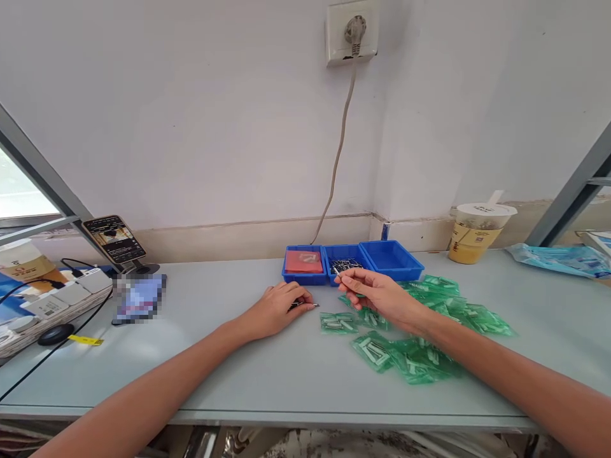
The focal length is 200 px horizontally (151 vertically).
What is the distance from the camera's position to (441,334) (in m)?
0.279

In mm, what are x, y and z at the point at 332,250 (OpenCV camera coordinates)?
(71, 80, 559)

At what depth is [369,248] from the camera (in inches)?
22.05

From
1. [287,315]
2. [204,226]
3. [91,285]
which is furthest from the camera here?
[204,226]

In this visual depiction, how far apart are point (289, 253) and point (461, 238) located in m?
0.398

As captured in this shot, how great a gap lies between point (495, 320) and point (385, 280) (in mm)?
194

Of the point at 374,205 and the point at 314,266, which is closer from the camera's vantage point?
the point at 314,266

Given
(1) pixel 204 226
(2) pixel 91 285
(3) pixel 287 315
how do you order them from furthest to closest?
(1) pixel 204 226
(2) pixel 91 285
(3) pixel 287 315

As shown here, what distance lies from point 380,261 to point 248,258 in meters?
0.413

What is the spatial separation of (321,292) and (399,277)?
17.6cm

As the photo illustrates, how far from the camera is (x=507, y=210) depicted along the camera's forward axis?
1.451 ft

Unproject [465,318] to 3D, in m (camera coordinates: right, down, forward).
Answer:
(0.259, 0.195, 0.352)

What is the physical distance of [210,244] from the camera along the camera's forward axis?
2.127 feet

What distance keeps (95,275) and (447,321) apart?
2.266 feet

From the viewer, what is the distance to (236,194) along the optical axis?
0.592 meters

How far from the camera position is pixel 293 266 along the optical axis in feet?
1.490

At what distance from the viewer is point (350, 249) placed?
56.1cm

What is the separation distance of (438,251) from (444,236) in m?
0.060

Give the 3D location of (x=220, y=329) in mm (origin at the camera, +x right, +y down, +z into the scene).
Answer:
(-134, 211, 300)

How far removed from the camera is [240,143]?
23.09 inches

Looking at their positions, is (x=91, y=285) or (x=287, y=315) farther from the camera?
(x=91, y=285)

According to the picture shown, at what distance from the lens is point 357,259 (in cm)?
54.0
